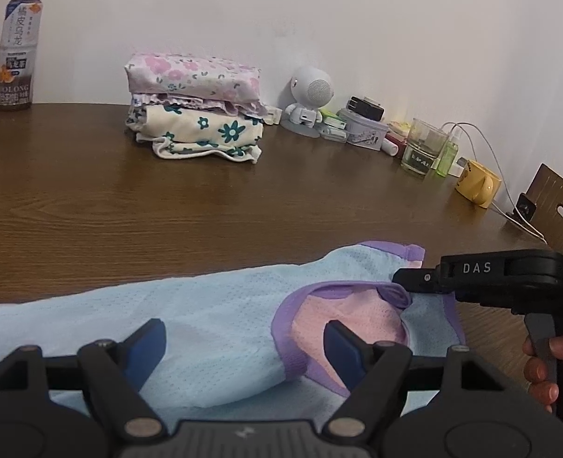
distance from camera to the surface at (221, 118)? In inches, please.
Approximately 15.8 inches.
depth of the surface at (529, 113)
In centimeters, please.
Close to 111.8 centimeters.
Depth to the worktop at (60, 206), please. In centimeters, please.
It's about 24.2 centimeters away.
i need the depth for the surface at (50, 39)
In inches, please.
The surface at (50, 39) sits about 16.1 inches away.
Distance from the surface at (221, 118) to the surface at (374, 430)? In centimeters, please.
About 39.4 centimeters.
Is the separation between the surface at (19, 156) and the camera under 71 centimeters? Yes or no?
yes
